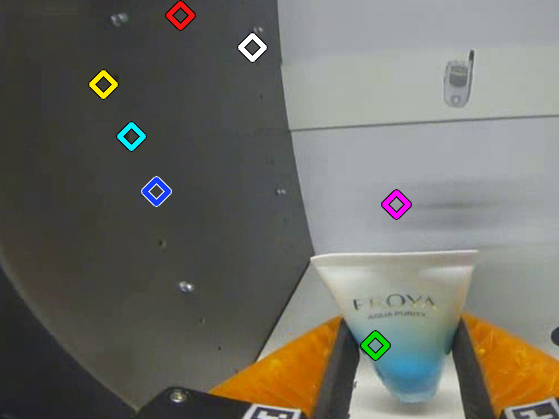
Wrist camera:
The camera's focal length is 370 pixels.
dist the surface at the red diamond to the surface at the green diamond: 21.7 cm
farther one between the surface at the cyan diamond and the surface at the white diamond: the surface at the white diamond
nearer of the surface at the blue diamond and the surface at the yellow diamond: the surface at the yellow diamond
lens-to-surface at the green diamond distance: 12.2 cm
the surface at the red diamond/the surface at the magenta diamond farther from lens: the surface at the magenta diamond
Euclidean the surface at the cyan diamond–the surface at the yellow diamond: 3.3 cm
